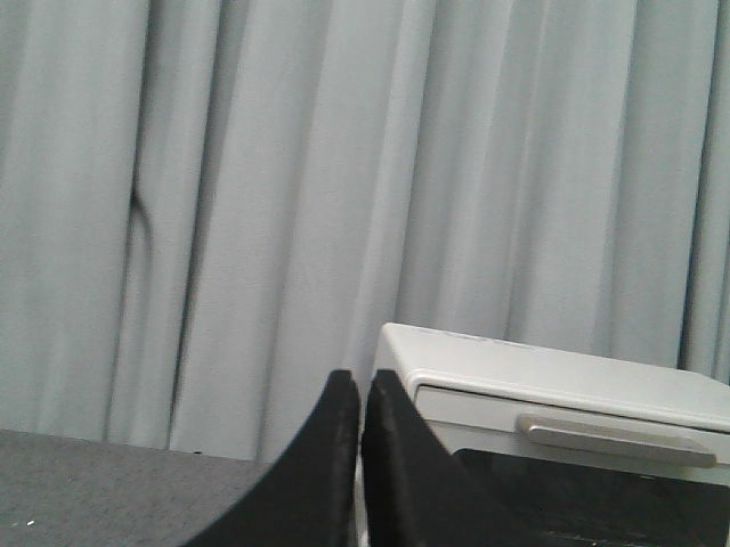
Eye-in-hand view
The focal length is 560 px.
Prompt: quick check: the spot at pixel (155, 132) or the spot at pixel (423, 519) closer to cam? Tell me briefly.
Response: The spot at pixel (423, 519), it seems.

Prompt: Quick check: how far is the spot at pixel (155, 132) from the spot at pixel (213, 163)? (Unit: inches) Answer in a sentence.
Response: It comes to 2.9 inches.

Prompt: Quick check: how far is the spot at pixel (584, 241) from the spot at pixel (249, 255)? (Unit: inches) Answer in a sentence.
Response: I get 16.3 inches.

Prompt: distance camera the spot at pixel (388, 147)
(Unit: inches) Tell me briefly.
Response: 26.7 inches, roughly.

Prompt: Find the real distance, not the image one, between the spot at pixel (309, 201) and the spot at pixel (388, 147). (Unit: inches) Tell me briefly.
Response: Around 4.6 inches, point to point.

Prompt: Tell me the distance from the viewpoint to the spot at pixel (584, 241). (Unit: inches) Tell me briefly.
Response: Somewhere near 27.8 inches.

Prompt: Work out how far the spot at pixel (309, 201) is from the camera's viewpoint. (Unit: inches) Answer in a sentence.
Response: Its depth is about 27.1 inches.

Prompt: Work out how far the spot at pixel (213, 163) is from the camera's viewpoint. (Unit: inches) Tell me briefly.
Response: 26.9 inches from the camera.

